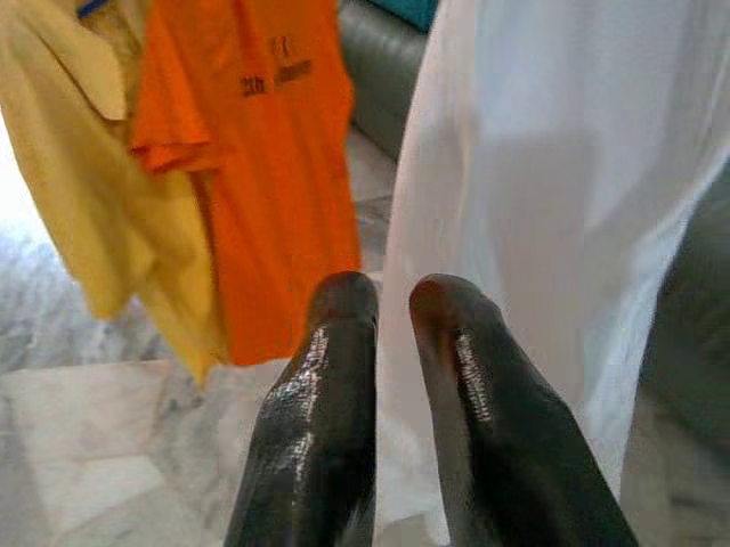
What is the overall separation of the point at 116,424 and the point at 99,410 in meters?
0.052

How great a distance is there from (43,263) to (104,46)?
100.0cm

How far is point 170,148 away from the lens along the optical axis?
0.458 meters

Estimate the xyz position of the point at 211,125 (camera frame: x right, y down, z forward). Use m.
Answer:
(-0.160, -0.150, 0.473)

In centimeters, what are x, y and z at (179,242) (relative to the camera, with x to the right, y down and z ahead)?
(-23.8, -3.8, 58.4)

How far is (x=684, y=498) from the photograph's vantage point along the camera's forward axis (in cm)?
82.9

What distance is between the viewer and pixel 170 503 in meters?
0.781

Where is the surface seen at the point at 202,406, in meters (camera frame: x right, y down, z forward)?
(-0.320, 0.259, 0.893)

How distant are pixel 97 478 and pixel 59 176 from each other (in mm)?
613

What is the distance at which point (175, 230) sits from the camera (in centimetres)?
57.4

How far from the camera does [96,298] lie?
54.5cm

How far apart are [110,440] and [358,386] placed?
970mm

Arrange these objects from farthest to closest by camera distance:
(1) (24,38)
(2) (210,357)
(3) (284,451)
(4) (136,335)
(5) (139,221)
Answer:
(4) (136,335) → (2) (210,357) → (5) (139,221) → (1) (24,38) → (3) (284,451)

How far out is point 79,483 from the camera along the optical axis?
808mm

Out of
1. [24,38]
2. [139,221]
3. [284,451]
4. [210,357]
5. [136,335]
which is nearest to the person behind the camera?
[284,451]

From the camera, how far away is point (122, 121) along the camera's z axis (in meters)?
0.459

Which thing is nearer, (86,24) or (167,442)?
(86,24)

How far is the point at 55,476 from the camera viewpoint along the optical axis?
2.677 ft

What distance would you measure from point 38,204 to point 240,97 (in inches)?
9.38

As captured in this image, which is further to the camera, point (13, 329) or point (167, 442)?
point (13, 329)

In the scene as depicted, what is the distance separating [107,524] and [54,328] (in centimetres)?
48.2

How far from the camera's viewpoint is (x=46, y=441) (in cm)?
85.5
